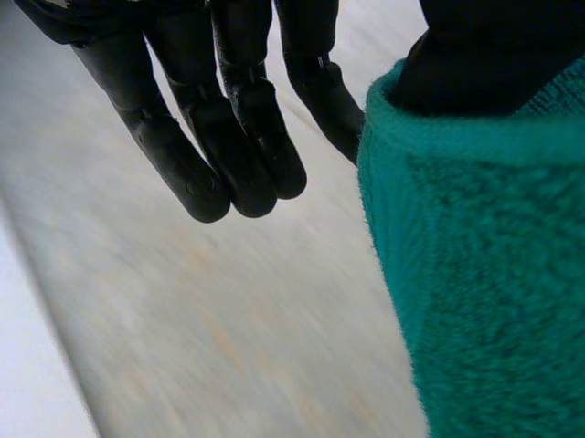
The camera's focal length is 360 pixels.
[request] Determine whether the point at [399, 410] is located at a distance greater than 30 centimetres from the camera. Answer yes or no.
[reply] Yes.
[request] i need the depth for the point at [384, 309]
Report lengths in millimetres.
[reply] 462 millimetres.
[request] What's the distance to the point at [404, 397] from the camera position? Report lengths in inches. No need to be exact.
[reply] 17 inches.
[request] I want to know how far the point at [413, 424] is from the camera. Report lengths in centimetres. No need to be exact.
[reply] 42 centimetres.
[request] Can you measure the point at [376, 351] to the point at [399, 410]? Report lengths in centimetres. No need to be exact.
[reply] 7 centimetres.
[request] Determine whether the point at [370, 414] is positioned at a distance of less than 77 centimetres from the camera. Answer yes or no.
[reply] Yes.
